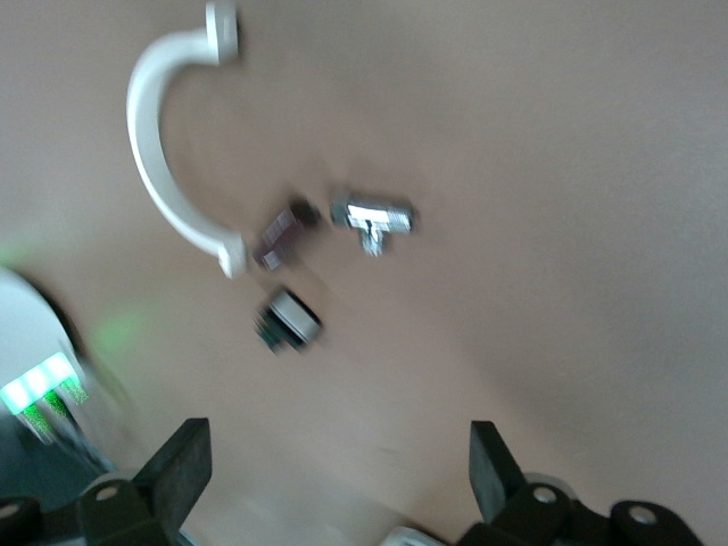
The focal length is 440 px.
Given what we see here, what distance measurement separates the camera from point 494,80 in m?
0.260

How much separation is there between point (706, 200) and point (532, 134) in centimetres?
10.5

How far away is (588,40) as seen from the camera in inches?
9.28

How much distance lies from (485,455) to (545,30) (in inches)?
8.97

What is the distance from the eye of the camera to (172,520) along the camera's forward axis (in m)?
0.123

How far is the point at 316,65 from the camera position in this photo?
11.49 inches

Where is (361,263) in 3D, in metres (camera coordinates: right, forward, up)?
(-0.005, 0.355, 0.012)

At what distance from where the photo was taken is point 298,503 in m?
0.567

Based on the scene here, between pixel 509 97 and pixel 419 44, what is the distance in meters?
0.063

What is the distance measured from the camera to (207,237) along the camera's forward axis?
1.243 feet

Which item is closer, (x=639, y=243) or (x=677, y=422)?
(x=639, y=243)

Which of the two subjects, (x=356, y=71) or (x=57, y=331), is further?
(x=57, y=331)

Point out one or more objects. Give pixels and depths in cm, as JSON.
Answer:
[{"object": "shiny metal fitting", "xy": [373, 215], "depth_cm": 31.5}, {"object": "dark brown block", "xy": [275, 237], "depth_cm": 34.5}, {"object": "white curved bracket", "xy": [146, 135], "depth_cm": 35.3}]

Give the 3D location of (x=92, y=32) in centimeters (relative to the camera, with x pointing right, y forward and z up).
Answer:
(-21.2, 33.8, 19.0)

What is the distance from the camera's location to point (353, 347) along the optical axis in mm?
402

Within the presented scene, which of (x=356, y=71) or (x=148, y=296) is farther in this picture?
(x=148, y=296)

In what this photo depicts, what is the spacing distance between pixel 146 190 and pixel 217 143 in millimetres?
100

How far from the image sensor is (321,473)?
517 mm
